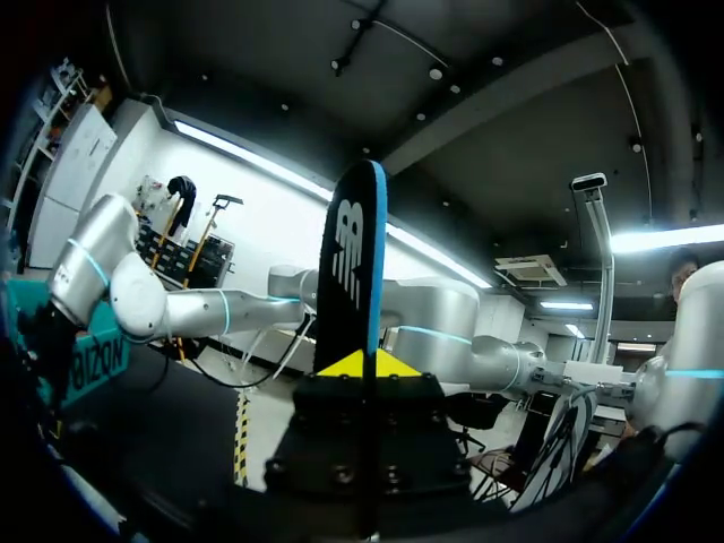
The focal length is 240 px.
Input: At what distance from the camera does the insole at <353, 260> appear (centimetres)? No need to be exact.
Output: About 14 centimetres
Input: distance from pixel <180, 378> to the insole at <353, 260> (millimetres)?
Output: About 859 millimetres
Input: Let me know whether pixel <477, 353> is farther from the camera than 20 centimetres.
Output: Yep
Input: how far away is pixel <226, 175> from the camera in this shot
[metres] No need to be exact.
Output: About 2.63 metres
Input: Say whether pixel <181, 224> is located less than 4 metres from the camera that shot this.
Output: Yep
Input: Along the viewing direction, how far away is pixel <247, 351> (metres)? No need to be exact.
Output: About 2.69 metres
